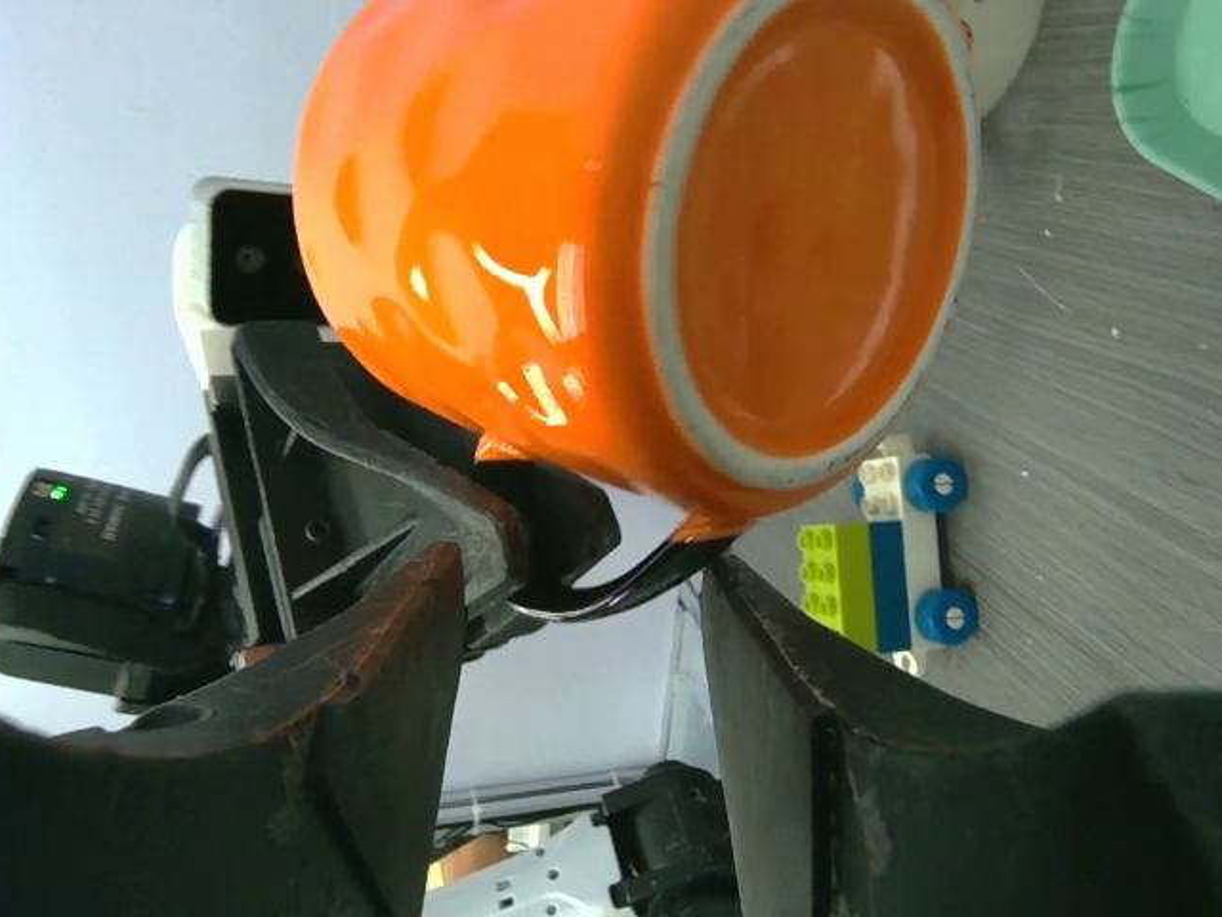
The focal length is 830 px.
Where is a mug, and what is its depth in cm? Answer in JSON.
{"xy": [632, 191], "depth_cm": 8.8}
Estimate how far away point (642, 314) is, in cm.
9.3
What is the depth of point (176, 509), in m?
0.278
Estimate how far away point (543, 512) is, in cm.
17.1
